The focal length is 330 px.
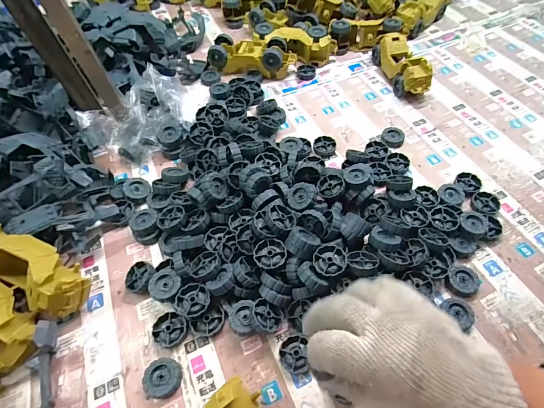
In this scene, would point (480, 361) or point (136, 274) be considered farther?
point (136, 274)

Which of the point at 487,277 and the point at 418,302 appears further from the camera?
the point at 487,277

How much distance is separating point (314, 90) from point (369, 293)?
483 millimetres

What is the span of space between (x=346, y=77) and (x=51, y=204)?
557 mm

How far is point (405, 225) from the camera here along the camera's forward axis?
1.369 feet

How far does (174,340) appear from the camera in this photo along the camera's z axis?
38.8cm

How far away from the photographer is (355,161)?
19.94 inches

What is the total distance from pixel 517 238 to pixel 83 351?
56.9cm

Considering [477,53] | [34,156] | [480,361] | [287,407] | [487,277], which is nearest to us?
[480,361]

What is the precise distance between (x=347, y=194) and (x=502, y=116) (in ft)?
1.171

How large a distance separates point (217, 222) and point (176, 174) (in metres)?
0.118

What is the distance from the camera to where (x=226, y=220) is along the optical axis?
0.453m

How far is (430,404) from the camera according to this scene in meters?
0.216

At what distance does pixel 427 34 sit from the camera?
73.6cm

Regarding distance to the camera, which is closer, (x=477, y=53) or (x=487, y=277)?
(x=487, y=277)

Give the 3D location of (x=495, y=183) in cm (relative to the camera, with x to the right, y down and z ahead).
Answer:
(34.7, -3.1, 48.1)

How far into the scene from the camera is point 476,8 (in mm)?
783

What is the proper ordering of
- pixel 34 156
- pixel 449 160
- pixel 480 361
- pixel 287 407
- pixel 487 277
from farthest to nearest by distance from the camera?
pixel 449 160, pixel 34 156, pixel 487 277, pixel 287 407, pixel 480 361

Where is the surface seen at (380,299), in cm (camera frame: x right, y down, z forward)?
(8.8, 7.7, 25.8)

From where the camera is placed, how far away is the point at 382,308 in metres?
0.250

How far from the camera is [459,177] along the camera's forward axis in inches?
19.18

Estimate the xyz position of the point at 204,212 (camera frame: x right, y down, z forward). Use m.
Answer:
(-0.091, 0.011, 0.459)

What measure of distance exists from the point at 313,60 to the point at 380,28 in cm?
16.2
